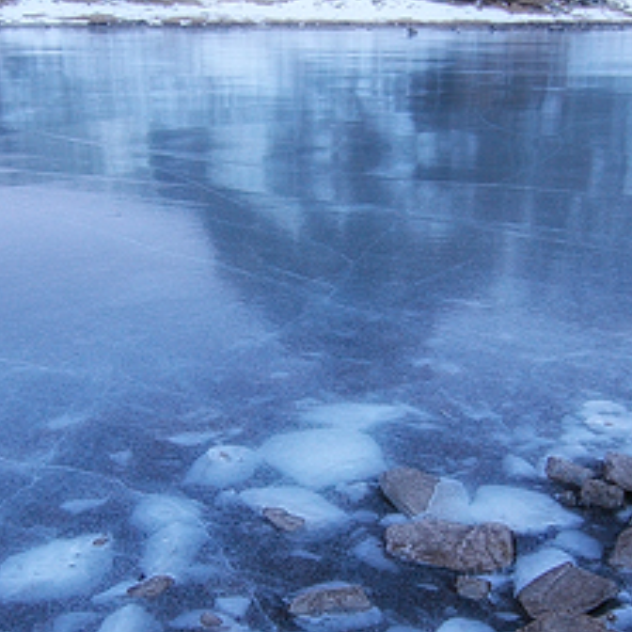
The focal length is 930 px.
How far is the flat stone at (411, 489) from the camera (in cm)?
368.9
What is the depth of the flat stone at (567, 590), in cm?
309.0
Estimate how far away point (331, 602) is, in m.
3.090
